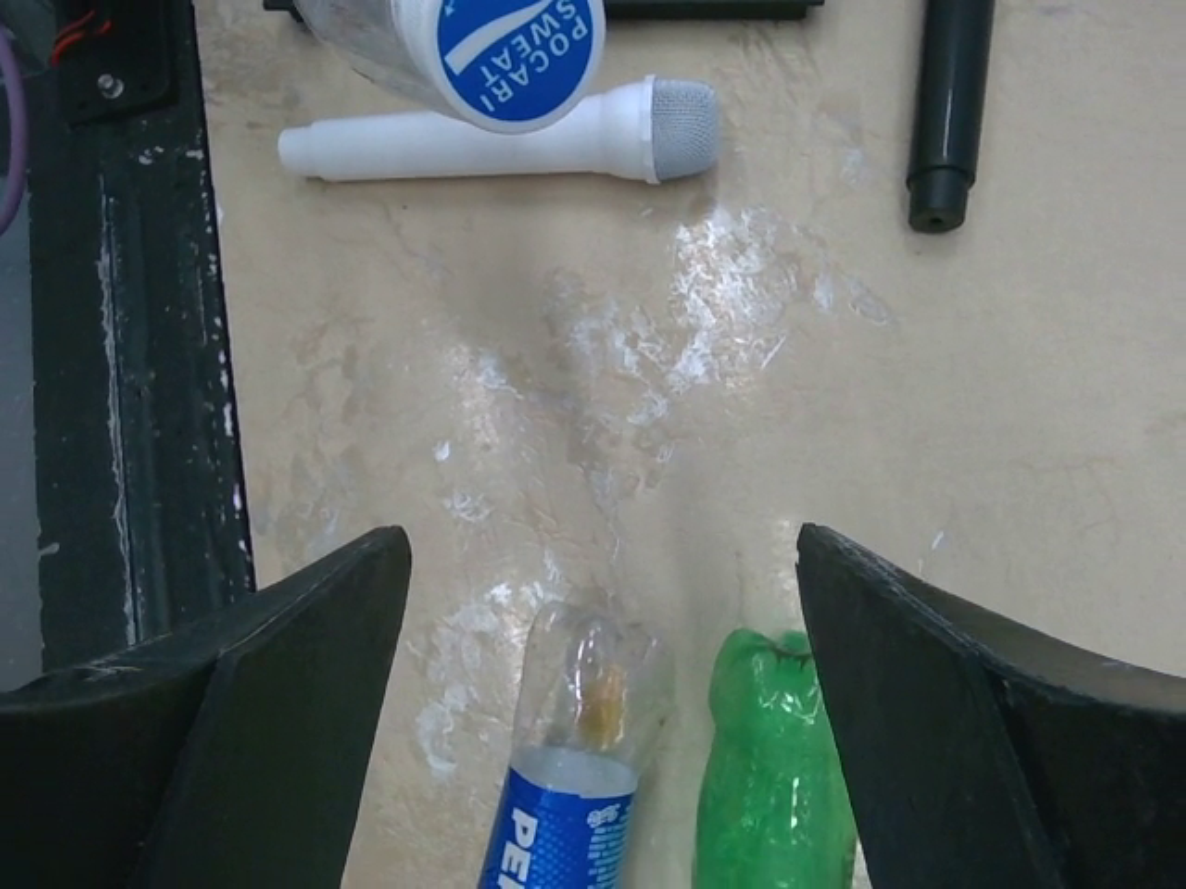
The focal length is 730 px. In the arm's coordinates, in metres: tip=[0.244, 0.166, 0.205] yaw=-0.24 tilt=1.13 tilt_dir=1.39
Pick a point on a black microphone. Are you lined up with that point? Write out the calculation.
Black microphone: at (957, 28)
Spot straight below the gripper: (658, 596)
Offset right in the picture ≈ 0.149 m
Offset up in the picture ≈ 0.261 m
Picture right, in the arm's axes = (cos(yaw), sin(yaw)) = (cos(-0.24), sin(-0.24)) = (0.971, -0.238)
Picture up, in the arm's axes = (-sin(yaw), cos(yaw)) = (0.238, 0.971)
Move = offset right · picture right + offset up · picture up = 0.149 · (0.971, -0.238) + 0.261 · (0.238, 0.971) = (0.207, 0.218) m
Goal = tip + move = (0.244, 0.166) + (0.207, 0.218) = (0.451, 0.384) m
Length of the move = √(0.207² + 0.218²) = 0.301 m
Lined up (within 0.02 m)? 0.301 ≥ 0.02, so no
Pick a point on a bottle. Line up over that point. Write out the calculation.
Bottle: at (599, 680)
Spot straight below the gripper: (658, 596)
Offset right in the picture ≈ -0.020 m
Offset up in the picture ≈ -0.035 m
Picture right, in the arm's axes = (cos(yaw), sin(yaw)) = (cos(-0.24), sin(-0.24)) = (0.971, -0.238)
Picture up, in the arm's axes = (-sin(yaw), cos(yaw)) = (0.238, 0.971)
Move = offset right · picture right + offset up · picture up = -0.020 · (0.971, -0.238) + (-0.035) · (0.238, 0.971) = (-0.028, -0.029) m
Goal = tip + move = (0.244, 0.166) + (-0.028, -0.029) = (0.216, 0.137) m
Length of the move = √((-0.028)² + (-0.029)²) = 0.040 m
Lined up already (within 0.02 m)? 0.040 ≥ 0.02, so no
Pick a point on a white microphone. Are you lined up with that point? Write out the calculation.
White microphone: at (653, 130)
Spot straight below the gripper: (658, 596)
Offset right in the picture ≈ 0.004 m
Offset up in the picture ≈ 0.210 m
Picture right, in the arm's axes = (cos(yaw), sin(yaw)) = (cos(-0.24), sin(-0.24)) = (0.971, -0.238)
Picture up, in the arm's axes = (-sin(yaw), cos(yaw)) = (0.238, 0.971)
Move = offset right · picture right + offset up · picture up = 0.004 · (0.971, -0.238) + 0.210 · (0.238, 0.971) = (0.054, 0.203) m
Goal = tip + move = (0.244, 0.166) + (0.054, 0.203) = (0.298, 0.369) m
Length of the move = √(0.054² + 0.203²) = 0.210 m
Lined up (within 0.02 m)? 0.210 ≥ 0.02, so no
